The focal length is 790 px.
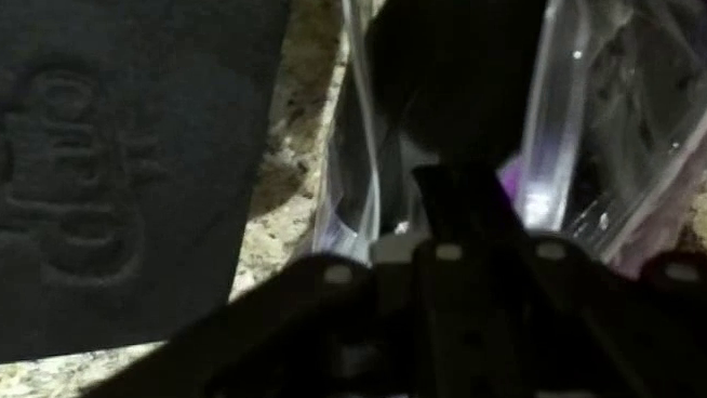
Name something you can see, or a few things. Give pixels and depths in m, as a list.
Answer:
- plastic bag [559,80]: 0.176 m
- black pump [466,27]: 0.184 m

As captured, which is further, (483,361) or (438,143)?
(438,143)

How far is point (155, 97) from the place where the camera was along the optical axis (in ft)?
0.548

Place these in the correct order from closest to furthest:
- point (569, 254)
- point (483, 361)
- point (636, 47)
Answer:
point (483, 361)
point (569, 254)
point (636, 47)

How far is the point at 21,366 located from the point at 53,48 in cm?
17.4

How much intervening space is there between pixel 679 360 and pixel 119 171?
0.123 meters

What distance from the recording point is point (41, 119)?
162 mm

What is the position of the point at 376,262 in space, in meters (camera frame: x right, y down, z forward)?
(0.004, 0.011, 0.137)

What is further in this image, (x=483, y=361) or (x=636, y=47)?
(x=636, y=47)

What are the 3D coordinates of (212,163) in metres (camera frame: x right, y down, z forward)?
(-0.033, -0.008, 0.181)

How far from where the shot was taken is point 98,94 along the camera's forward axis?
0.163 m

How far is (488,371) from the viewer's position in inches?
3.73

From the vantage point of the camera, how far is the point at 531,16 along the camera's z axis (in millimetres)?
178

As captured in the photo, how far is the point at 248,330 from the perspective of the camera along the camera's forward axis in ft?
0.352

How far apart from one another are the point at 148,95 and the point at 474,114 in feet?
0.241

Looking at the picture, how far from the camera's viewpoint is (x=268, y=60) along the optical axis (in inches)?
6.67

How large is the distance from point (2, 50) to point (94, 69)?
1.8 cm

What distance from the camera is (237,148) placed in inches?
7.08
